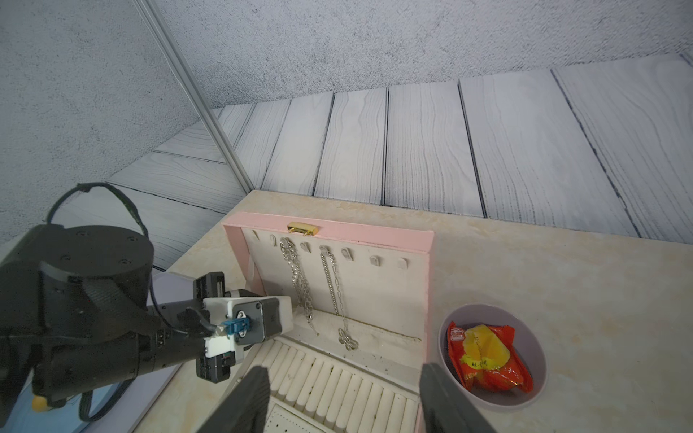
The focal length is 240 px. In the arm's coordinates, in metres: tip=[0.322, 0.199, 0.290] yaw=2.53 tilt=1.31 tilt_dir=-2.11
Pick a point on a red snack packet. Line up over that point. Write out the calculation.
Red snack packet: at (488, 356)
Spot straight below the gripper: below the image
Error right in the image ≈ 0.121 m
Error up in the image ≈ 0.089 m
Image right, in the arm's axes = (cos(yaw), sin(yaw)) = (cos(2.53), sin(2.53)) = (-0.819, 0.574)
Image up, in the arm's axes = (-sin(yaw), cos(yaw)) = (-0.574, -0.819)
Move = error right * image right + error up * image up = 0.121 * (-0.819, 0.574) + 0.089 * (-0.574, -0.819) = (-0.150, -0.003) m
Target = tip + move = (0.322, 0.199) + (-0.150, -0.003) = (0.172, 0.196) m
Distance to move = sqrt((-0.150)^2 + (-0.003)^2) = 0.150 m
Already lined up (within 0.02 m)? 0.150 >= 0.02, so no
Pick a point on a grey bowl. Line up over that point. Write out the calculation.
Grey bowl: at (484, 311)
Spot straight below the gripper: below the image
Error right in the image ≈ 0.135 m
Error up in the image ≈ 0.138 m
Image right, in the arm's axes = (cos(yaw), sin(yaw)) = (cos(2.53), sin(2.53)) = (-0.819, 0.574)
Image up, in the arm's axes = (-sin(yaw), cos(yaw)) = (-0.574, -0.819)
Move = error right * image right + error up * image up = 0.135 * (-0.819, 0.574) + 0.138 * (-0.574, -0.819) = (-0.190, -0.036) m
Target = tip + move = (0.322, 0.199) + (-0.190, -0.036) = (0.132, 0.163) m
Distance to move = sqrt((-0.190)^2 + (-0.036)^2) = 0.193 m
Already lined up (within 0.02 m)? 0.193 >= 0.02, so no
